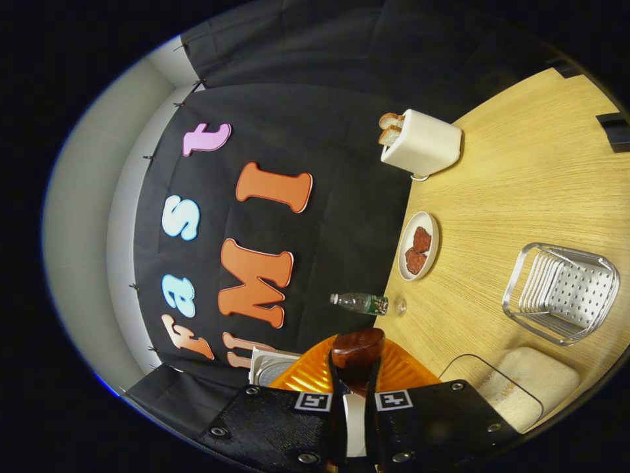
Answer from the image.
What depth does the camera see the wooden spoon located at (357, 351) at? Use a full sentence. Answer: Along the camera's viewing axis, the wooden spoon located at (357, 351) is 9.2 cm out.
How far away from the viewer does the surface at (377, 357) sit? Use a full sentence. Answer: In this image, the depth of the surface at (377, 357) is roughly 9.4 cm.
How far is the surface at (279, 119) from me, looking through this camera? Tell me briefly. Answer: The camera depth at the surface at (279, 119) is 76.0 cm.
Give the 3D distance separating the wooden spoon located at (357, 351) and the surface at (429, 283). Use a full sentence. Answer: From the wooden spoon located at (357, 351) to the surface at (429, 283) it is 44.3 cm.
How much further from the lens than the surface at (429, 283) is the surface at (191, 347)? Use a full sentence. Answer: The camera's distance to the surface at (191, 347) is greater than its distance to the surface at (429, 283) by 41.9 cm.
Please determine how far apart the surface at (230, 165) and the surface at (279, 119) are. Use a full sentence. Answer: The surface at (230, 165) and the surface at (279, 119) sit about 29.9 cm from each other.
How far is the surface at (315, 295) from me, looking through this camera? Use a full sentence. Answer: The surface at (315, 295) lies at roughly 80.8 cm from the camera.
